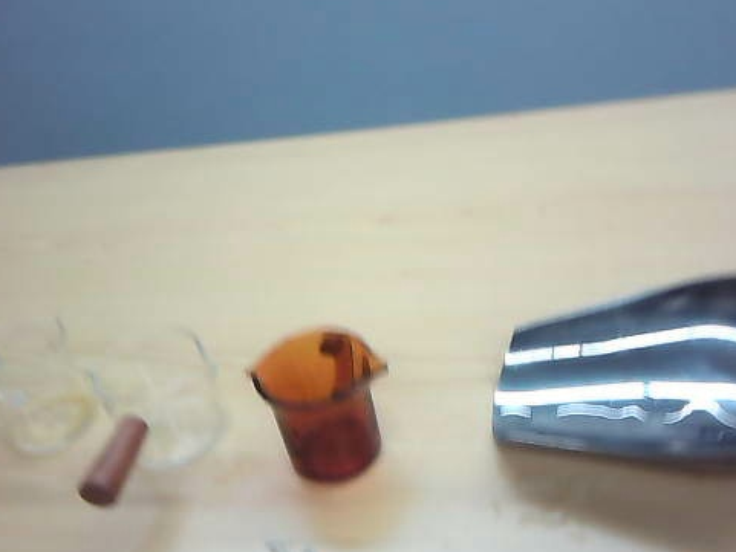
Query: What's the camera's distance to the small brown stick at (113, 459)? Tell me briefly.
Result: Its depth is about 0.331 m.
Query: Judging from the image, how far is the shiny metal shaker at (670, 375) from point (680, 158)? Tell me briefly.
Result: Somewhere around 0.283 m.
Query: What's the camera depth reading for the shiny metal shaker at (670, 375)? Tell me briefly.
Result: Somewhere near 0.352 m.
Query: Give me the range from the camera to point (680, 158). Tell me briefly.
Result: About 0.573 m.
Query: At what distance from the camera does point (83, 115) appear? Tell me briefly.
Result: Around 0.783 m.
